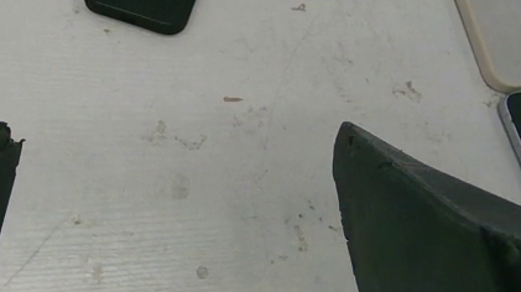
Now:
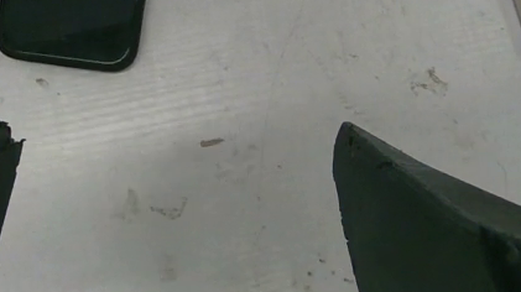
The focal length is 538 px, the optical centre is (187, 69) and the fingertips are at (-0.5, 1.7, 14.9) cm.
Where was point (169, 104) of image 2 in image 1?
[203, 66]
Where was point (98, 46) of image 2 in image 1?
[158, 13]
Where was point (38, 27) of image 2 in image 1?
out of view
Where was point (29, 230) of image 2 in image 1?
[69, 135]
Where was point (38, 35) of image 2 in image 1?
out of view
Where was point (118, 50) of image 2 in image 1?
[172, 19]
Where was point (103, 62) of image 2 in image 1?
[161, 22]
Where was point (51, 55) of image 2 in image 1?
[122, 9]
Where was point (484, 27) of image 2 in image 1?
[449, 62]
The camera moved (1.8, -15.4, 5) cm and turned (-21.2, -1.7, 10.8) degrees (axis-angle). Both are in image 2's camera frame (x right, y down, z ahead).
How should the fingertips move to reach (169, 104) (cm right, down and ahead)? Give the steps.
Match in image 1: (203, 66)
Lens distortion: small
Corrected for the turn = (203, 66) rotated by (21.2, 1.7, -10.8) degrees = (200, -147)
Shift in y = -147 - 104 = -251 px
Pixels from centre = -147 - 69 = -216 px
Depth = (focal length * move down - pixels from centre * move ahead) / shift = (538 * (-15.4) - (-216) * 5) / (-251) = (-8285.2 - (-1080)) / (-251) = -7205.2 / (-251) = 28.7 cm
Right of the camera = (x - centre x) * depth / focal length = (169 - 187) * 28.7 / 538 = -1.0 cm
Down from the camera = (y - centre y) * depth / focal length = (104 - 69) * 28.7 / 538 = 1.9 cm
From the fingertips = (right, down, depth) - fingertips = (-1.0, 1.9, 28.7) - (-0.5, 1.7, 14.9) = (-0.5, 0.2, 13.8) cm
Would the fingertips close on that exact spot? no
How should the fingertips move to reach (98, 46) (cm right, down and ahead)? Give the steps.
Match in image 1: (158, 13)
Lens distortion: small
Corrected for the turn = (158, 13) rotated by (21.2, 1.7, -10.8) degrees = (140, -199)
Shift in y = -199 - 46 = -245 px
Pixels from centre = -199 - 69 = -268 px
Depth = (focal length * move down - pixels from centre * move ahead) / shift = (538 * (-15.4) - (-268) * 5) / (-245) = (-8285.2 - (-1340)) / (-245) = -6945.2 / (-245) = 28.3 cm
Right of the camera = (x - centre x) * depth / focal length = (98 - 187) * 28.3 / 538 = -4.7 cm
Down from the camera = (y - centre y) * depth / focal length = (46 - 69) * 28.3 / 538 = -1.2 cm
From the fingertips = (right, down, depth) - fingertips = (-4.7, -1.2, 28.3) - (-0.5, 1.7, 14.9) = (-4.2, -2.9, 13.4) cm
Would the fingertips close on that exact spot? no
